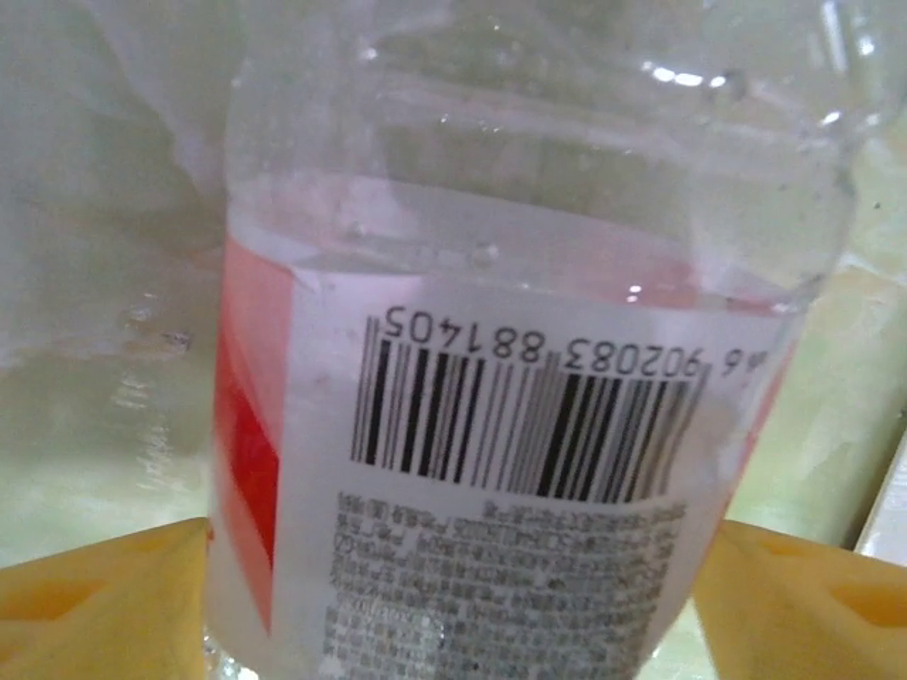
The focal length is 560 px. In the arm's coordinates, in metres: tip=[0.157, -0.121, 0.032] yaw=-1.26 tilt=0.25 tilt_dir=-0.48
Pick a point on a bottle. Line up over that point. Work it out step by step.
Bottle: pixel (505, 350)
Spot straight below the gripper: (459, 513)
Error right in the image ~ -0.002 m
Error up in the image ~ 0.040 m
Image right, in the arm's axes = (cos(yaw), sin(yaw)) = (cos(-1.26), sin(-1.26)) = (0.306, -0.952)
Image up, in the arm's axes = (-sin(yaw), cos(yaw)) = (0.952, 0.306)
Move = error right * image right + error up * image up = -0.002 * (0.306, -0.952) + 0.040 * (0.952, 0.306) = (0.037, 0.014) m
New position = tip + move = (0.157, -0.121) + (0.037, 0.014) = (0.194, -0.107) m
Length of the move = sqrt(0.037**2 + 0.014**2) = 0.040 m
Already lined up (within 0.02 m)? 0.040 >= 0.02, so no
